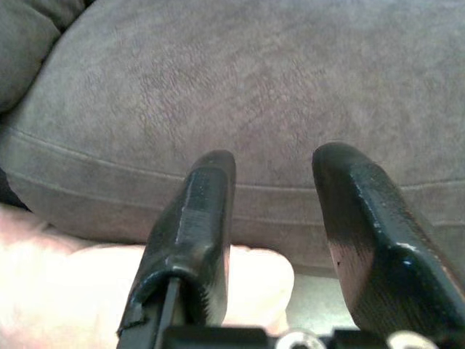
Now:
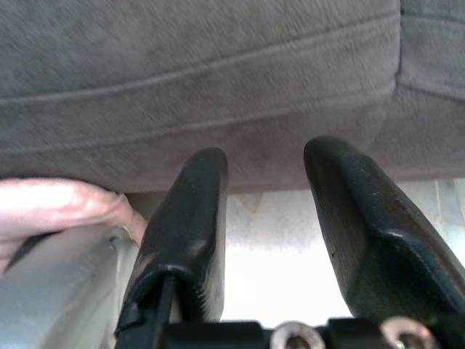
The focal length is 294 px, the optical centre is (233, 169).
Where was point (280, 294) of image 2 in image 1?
out of view
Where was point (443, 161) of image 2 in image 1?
out of view
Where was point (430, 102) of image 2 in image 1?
out of view
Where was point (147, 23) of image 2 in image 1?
[407, 154]
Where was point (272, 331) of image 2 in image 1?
on the gripper
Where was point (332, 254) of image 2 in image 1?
on the gripper
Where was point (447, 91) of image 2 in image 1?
out of view
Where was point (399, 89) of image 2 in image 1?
out of view
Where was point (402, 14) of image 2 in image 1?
out of view
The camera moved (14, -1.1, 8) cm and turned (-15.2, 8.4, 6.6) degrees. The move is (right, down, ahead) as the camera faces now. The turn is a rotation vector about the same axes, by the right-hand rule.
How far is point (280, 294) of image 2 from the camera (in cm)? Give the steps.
In image 1: out of view, so can't triangulate
Depth by eye ≈ 49.4 cm
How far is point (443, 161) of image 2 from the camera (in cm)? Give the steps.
In image 1: out of view, so can't triangulate
Depth by eye ≈ 25.4 cm
